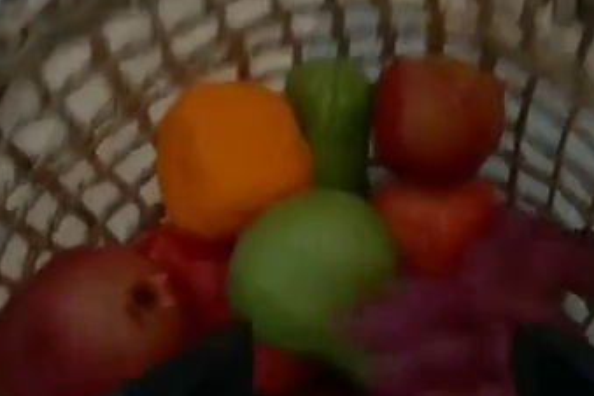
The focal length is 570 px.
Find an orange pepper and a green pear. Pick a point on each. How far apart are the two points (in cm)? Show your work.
Orange pepper: at (228, 151), depth ~ 23.2 cm
Green pear: at (300, 254), depth ~ 20.9 cm
Gap in the image plane ~ 5.2 cm
Depth gap = 23.2 - 20.9 = 2.3 cm
Straight-line distance = sqrt(gap in the image plane**2 + depth gap**2) = sqrt(5.2**2 + 2.3**2) = 5.7 cm
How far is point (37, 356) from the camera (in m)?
0.207
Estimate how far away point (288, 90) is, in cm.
24.9
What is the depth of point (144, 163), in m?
0.271
